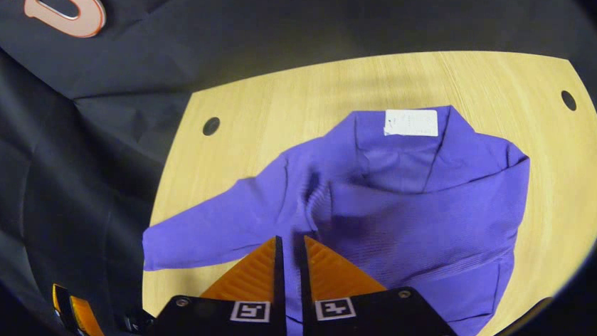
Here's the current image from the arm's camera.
Q1. Estimate the distance that separates the purple jacket seen at column 422, row 203 and the white tag seen at column 410, row 122. I need it in centimeters. Return JSON.
A1. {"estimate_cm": 14.5}

Q2. Estimate the distance that separates the wooden tabletop seen at column 265, row 117 and the surface at column 289, row 107. I need it in centimeters. Return JSON.
A2. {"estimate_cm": 5.8}

Q3. Estimate the distance that separates the surface at column 377, row 263 and the surface at column 255, row 265. I need it in centimeters. Return JSON.
A3. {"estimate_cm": 22.3}

Q4. Estimate the distance that separates the surface at column 269, row 129 and the surface at column 203, row 57. I need it in centimeters. Return JSON.
A4. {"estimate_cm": 24.0}

Q5. Estimate the distance that separates the surface at column 343, row 275 and the surface at column 354, row 233. I need it in centimeters. Return JSON.
A5. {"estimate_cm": 20.9}

Q6. Which of the surface at column 255, row 265 and the wooden tabletop seen at column 265, row 117 is the camera farther from? Return JSON.
A6. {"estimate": "wooden tabletop seen at column 265, row 117"}

Q7. I need to know which is nearer the camera, the surface at column 269, row 129 or the white tag seen at column 410, row 122. Return JSON.
A7. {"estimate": "white tag seen at column 410, row 122"}

